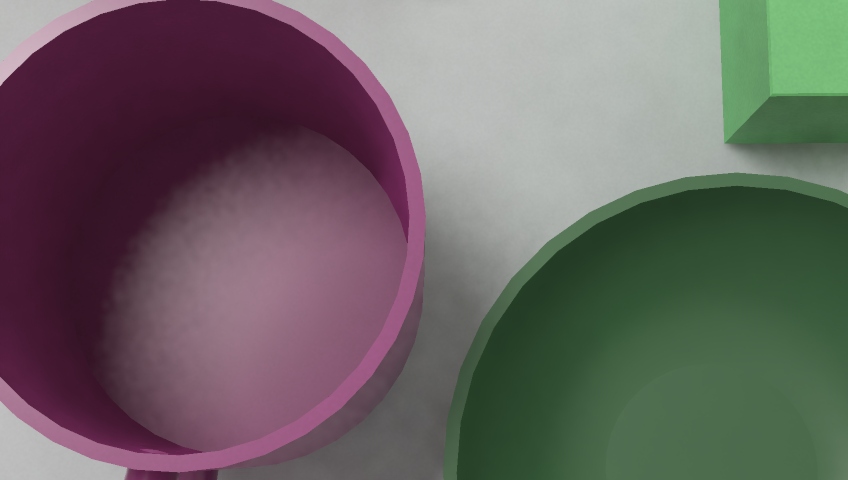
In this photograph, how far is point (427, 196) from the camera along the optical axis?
37.0cm

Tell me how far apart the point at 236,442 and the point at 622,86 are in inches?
5.20

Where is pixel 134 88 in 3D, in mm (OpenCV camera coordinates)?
(-64, -33, 324)

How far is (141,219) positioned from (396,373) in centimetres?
7.6

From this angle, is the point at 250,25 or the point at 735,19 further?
the point at 735,19

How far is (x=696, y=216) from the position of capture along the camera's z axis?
0.34 meters

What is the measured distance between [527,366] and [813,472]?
0.249 feet

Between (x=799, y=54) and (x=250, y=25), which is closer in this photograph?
(x=250, y=25)

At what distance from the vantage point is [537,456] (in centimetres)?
35.1

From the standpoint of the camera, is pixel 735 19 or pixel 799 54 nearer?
pixel 799 54

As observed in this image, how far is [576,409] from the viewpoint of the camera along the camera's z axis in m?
0.36

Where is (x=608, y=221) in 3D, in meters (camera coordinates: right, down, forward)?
(0.041, -0.004, 0.328)

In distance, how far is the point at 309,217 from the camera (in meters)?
0.36

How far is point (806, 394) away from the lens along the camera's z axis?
35.9 centimetres

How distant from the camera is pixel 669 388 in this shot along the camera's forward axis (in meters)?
0.36

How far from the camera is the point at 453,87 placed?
1.229 ft

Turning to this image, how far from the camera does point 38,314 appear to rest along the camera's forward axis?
1.073 feet

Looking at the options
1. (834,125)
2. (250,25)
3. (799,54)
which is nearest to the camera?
(250,25)

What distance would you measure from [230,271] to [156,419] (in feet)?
0.13

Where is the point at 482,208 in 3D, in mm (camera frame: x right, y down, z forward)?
(15, -8, 370)

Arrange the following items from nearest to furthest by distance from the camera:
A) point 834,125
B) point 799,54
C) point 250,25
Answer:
point 250,25, point 799,54, point 834,125

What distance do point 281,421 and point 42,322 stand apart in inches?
2.52

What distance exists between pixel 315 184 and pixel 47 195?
69mm
